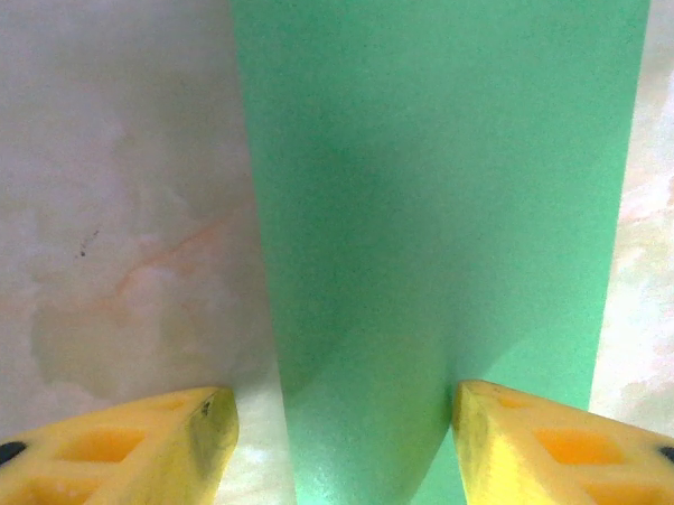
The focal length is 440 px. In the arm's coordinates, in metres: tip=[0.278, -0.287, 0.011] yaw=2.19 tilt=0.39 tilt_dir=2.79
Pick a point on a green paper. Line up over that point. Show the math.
Green paper: pixel (438, 113)
Going straight down, the gripper lands at: (337, 373)
Offset right in the picture ≈ 0.019 m
Offset up in the picture ≈ 0.054 m
Picture right, in the arm's axes = (cos(yaw), sin(yaw)) = (cos(2.19), sin(2.19)) = (-0.580, 0.814)
Picture up, in the arm's axes = (-sin(yaw), cos(yaw)) = (-0.814, -0.580)
Move = offset right × picture right + offset up × picture up = 0.019 × (-0.580, 0.814) + 0.054 × (-0.814, -0.580) = (-0.055, -0.016) m
New position = tip + move = (0.278, -0.287) + (-0.055, -0.016) = (0.223, -0.303) m
Length of the move = √((-0.055)² + (-0.016)²) = 0.057 m
Lined up before moving (within 0.02 m)? 0.057 ≥ 0.02, so no
